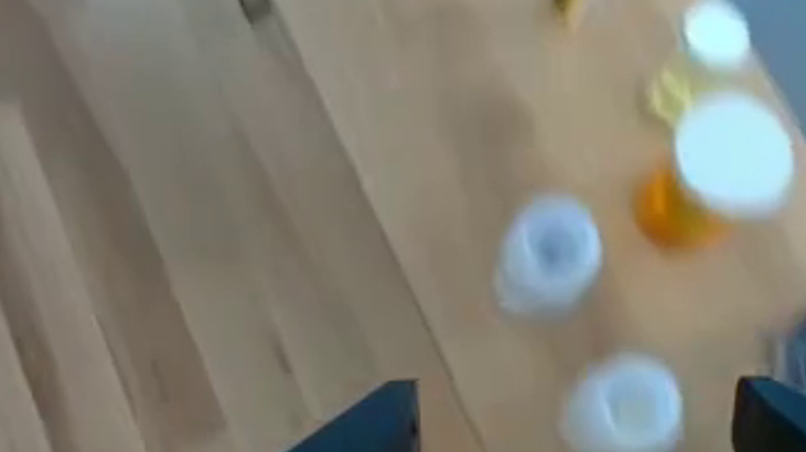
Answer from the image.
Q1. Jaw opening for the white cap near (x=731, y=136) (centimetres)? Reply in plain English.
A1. In reality, the white cap near (x=731, y=136) is 4.5 centimetres wide.

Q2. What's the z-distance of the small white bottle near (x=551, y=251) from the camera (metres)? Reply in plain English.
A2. The distance between the lens and the small white bottle near (x=551, y=251) is 0.277 metres.

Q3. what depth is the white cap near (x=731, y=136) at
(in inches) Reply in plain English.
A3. In camera coordinates, the white cap near (x=731, y=136) has a depth of 11.4 inches.

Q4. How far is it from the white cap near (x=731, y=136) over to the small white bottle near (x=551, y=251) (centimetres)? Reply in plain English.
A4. The distance separating the white cap near (x=731, y=136) and the small white bottle near (x=551, y=251) is roughly 8.0 centimetres.

